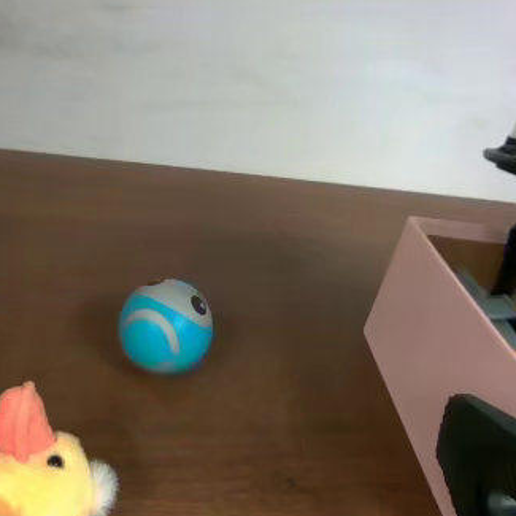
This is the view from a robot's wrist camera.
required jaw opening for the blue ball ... 0.055 m
